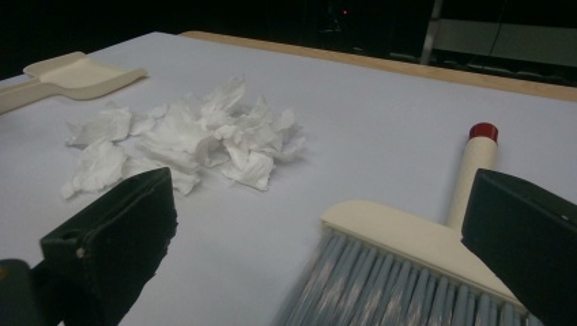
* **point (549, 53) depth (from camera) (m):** 1.349
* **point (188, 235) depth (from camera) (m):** 0.210
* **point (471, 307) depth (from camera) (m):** 0.161
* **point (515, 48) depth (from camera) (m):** 1.404
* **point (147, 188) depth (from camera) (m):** 0.073
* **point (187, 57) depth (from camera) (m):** 0.508
